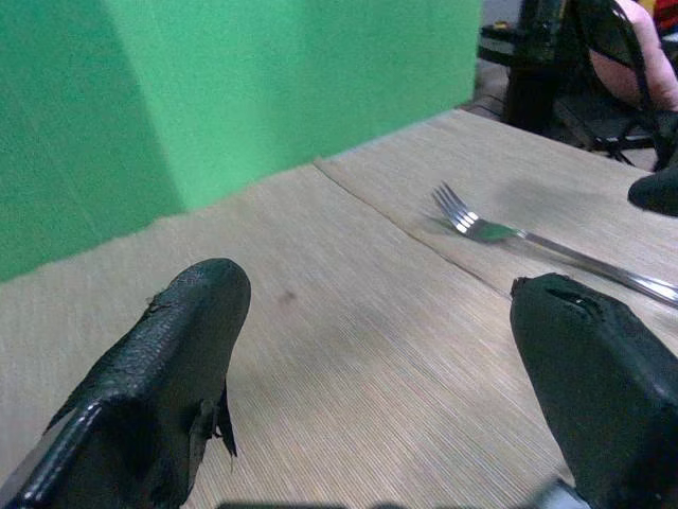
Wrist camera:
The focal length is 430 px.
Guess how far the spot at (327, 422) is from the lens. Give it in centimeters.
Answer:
21.8 centimeters
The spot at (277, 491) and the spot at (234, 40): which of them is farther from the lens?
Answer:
the spot at (234, 40)
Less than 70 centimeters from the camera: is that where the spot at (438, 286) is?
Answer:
yep
